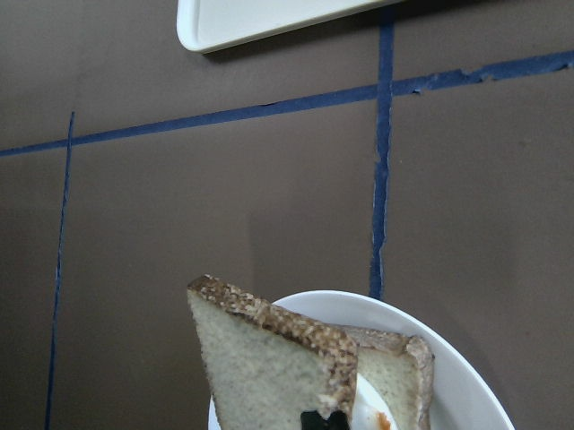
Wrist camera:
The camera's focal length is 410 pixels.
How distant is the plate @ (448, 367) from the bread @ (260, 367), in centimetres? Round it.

10 centimetres

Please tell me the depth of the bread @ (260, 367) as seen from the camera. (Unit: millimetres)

152 millimetres

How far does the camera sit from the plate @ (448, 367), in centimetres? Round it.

20 centimetres

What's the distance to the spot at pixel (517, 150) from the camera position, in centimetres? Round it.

22 centimetres

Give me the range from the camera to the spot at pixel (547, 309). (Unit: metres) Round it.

0.21 metres

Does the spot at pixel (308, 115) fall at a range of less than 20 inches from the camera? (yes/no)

Yes

